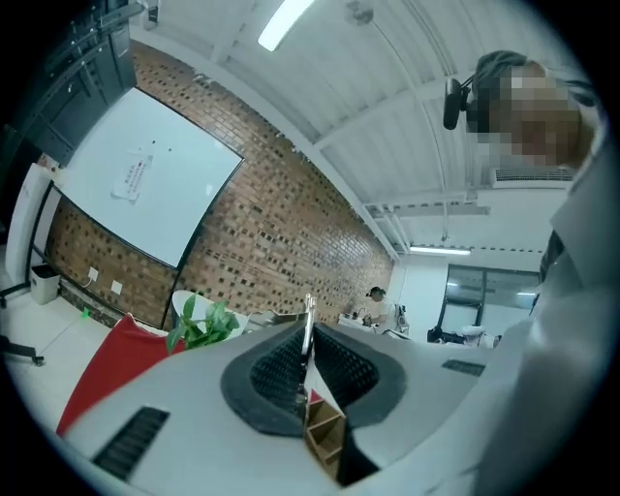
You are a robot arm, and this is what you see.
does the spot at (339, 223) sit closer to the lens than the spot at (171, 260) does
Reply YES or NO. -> NO.
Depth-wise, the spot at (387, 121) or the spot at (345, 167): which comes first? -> The spot at (387, 121).
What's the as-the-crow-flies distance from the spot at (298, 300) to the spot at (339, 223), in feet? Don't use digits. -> Five feet.
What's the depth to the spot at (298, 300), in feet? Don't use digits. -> Six feet.
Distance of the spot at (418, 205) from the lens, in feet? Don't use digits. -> Eight feet.
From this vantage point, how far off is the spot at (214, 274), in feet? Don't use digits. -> Four feet.
